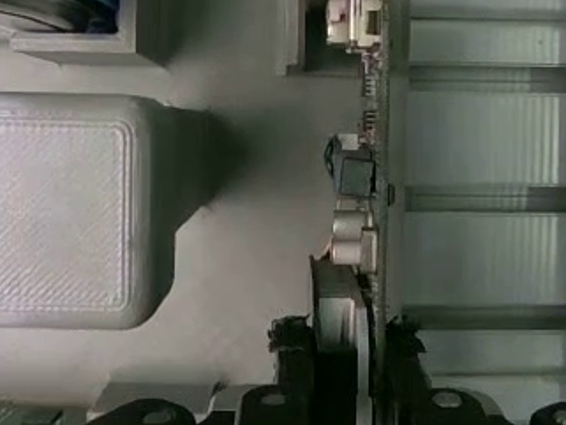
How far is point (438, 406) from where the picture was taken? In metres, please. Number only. 0.112
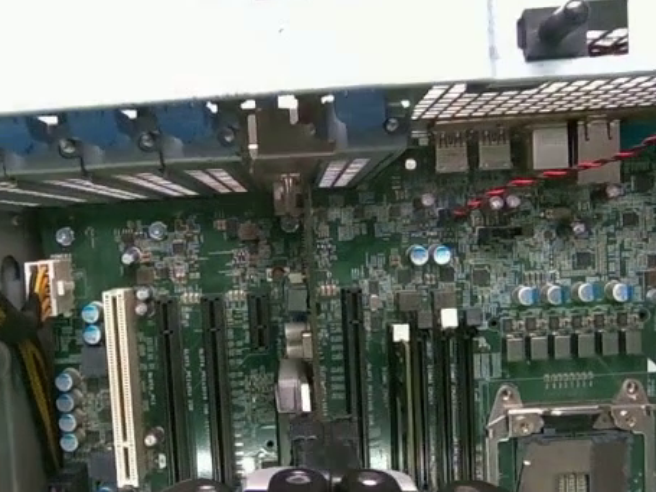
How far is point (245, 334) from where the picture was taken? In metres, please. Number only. 0.252
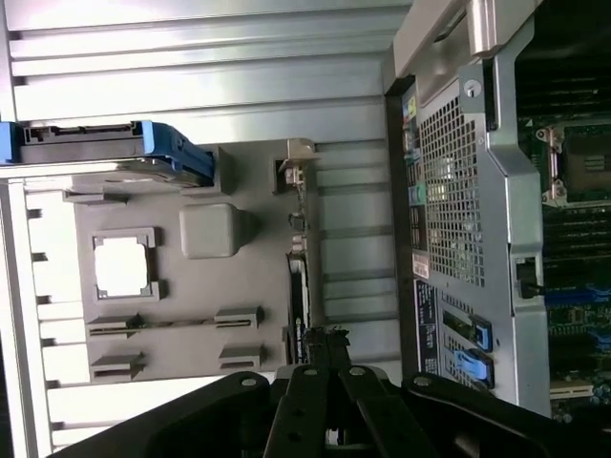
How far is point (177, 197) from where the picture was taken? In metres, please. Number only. 0.336
